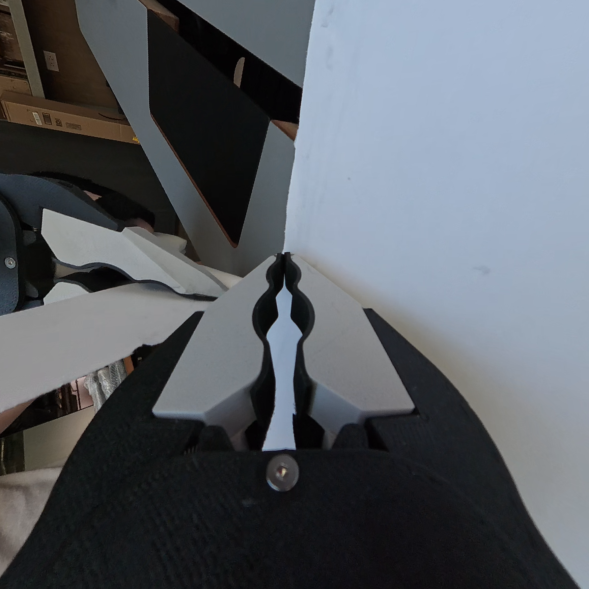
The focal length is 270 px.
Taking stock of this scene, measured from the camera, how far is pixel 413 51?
8.2cm

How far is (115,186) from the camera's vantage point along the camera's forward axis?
256.2cm

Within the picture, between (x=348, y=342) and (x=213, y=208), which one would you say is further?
(x=213, y=208)

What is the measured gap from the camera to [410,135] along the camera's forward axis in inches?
3.48

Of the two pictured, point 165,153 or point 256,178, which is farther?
point 165,153

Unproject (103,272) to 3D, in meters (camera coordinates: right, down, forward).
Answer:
(-0.115, -0.014, 0.159)

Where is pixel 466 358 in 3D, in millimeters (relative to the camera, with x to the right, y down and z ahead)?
(55, 20, 90)

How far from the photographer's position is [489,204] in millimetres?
76

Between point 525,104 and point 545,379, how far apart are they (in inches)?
2.77

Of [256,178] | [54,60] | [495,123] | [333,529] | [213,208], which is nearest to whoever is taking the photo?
[333,529]

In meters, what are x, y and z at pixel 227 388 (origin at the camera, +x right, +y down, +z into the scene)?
(-0.017, 0.024, 0.070)

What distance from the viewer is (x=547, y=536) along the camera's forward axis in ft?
0.275

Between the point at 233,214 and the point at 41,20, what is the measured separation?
2.922 meters

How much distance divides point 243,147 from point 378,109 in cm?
10.2

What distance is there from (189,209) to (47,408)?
4.595 metres

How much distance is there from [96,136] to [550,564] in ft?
9.262

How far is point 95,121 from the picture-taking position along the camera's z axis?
1.938m

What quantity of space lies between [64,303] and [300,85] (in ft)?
0.510

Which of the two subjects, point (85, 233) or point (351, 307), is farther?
point (85, 233)

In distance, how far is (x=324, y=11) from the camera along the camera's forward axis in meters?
0.101

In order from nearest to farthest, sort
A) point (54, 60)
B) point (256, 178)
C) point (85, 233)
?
1. point (85, 233)
2. point (256, 178)
3. point (54, 60)

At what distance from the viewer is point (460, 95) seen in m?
0.076

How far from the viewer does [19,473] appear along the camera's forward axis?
0.313 m
